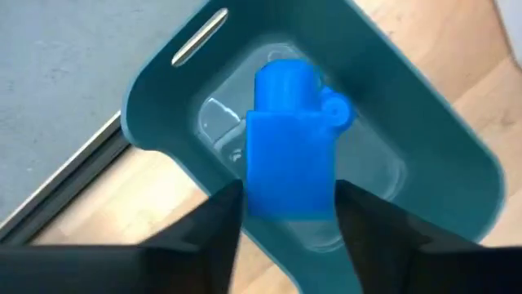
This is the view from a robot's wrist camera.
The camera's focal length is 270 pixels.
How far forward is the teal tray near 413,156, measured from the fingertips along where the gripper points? The along-axis distance from the fingertips to the teal tray near 413,156 works out to 10.3 cm.
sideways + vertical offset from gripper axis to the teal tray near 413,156 The sideways and vertical offset from the gripper's axis to the teal tray near 413,156 is 11.2 cm right and 2.3 cm down.
